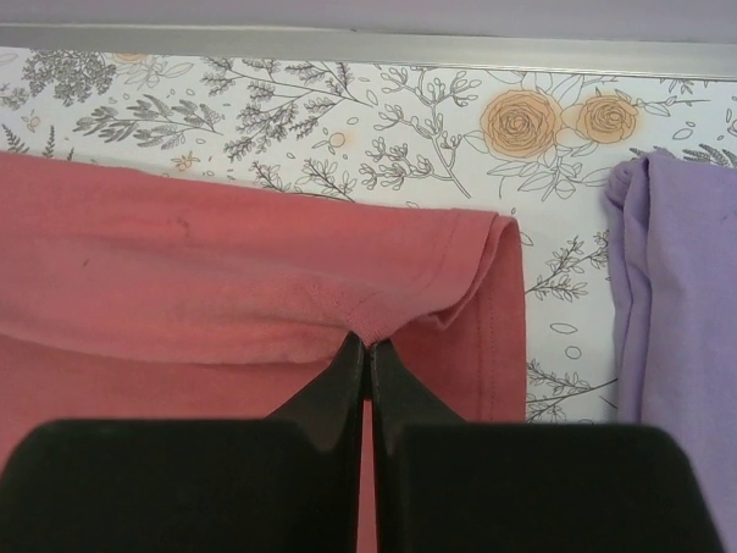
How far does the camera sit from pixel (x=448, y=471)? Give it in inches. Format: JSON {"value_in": 1.3}
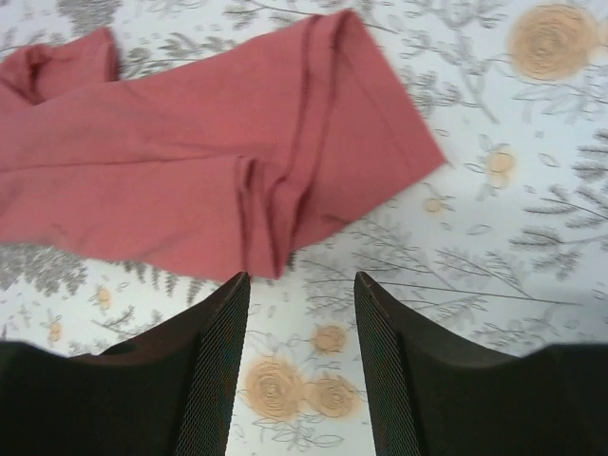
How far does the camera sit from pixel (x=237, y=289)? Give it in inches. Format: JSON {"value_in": 4.8}
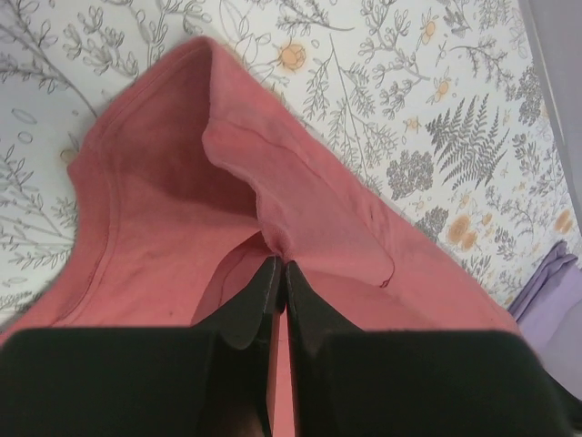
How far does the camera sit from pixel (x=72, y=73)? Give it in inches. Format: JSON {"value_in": 7.5}
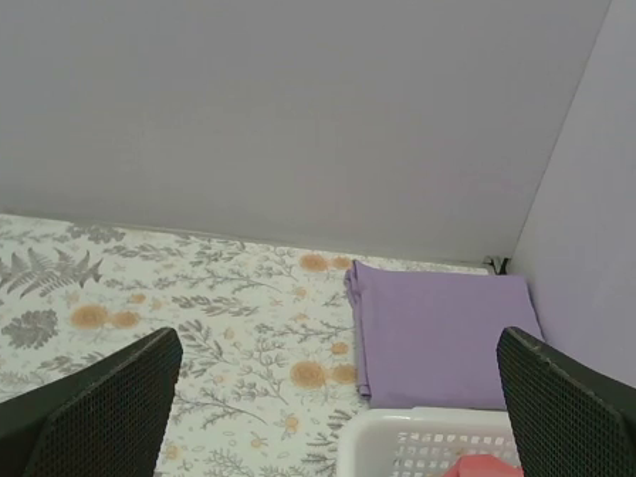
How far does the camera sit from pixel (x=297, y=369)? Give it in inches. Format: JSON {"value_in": 24.0}
